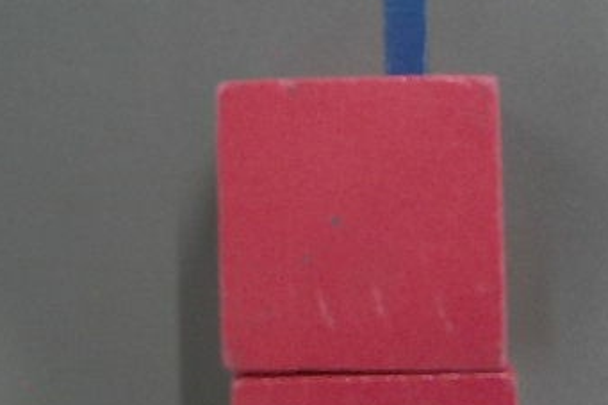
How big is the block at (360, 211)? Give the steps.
True size ≈ 5.1 cm
Edge pixels: (357, 79), (364, 370)
Size in the image = √((364 - 357)² + (370 - 79)²) = 291 px
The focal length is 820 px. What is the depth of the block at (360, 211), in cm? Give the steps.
Distance = focal length · true size / size in the image = 820 · 5.1 / 291 = 14.4 cm
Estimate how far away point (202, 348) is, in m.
0.194
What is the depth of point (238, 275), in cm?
14.6
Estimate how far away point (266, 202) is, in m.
0.146
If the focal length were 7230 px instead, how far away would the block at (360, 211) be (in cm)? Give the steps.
Distance = focal length · true size / size in the image = 7230 · 5.1 / 291 = 126.7 cm
